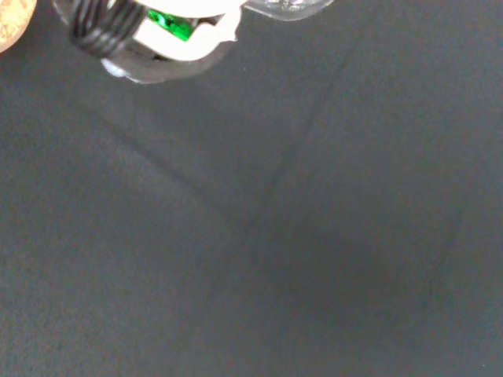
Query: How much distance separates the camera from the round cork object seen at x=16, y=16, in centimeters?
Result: 25.6 centimeters
